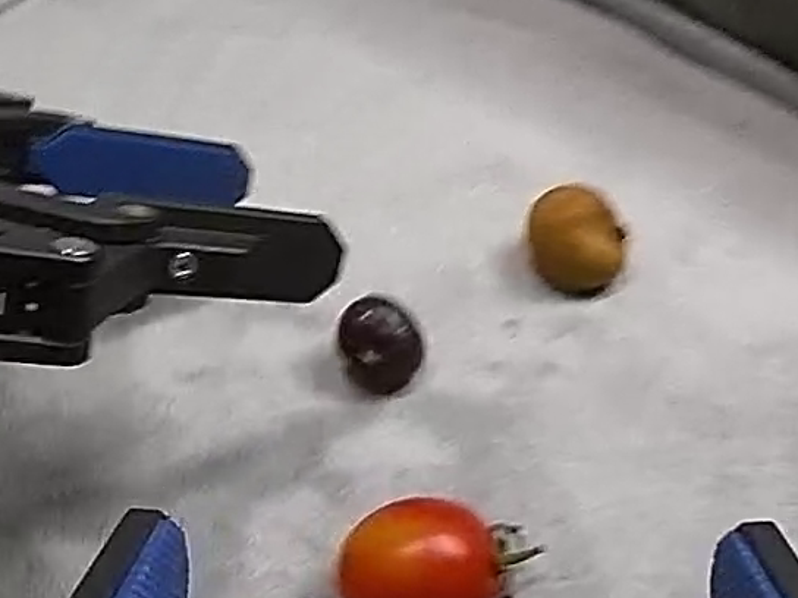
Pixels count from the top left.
Prompt: Would a hand coming straight in from the left edge of the frame pass the red tomato @ <417, 570>'s horizontal position before reaching the tan fruit @ <578, 238>'s? Return JSON.
Response: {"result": "yes"}

Prompt: From the camera's view, to catch the tan fruit @ <578, 238> before it topples sideways into the red tomato @ <417, 570>, put the support on its left or right side? Return JSON.
Response: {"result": "left"}

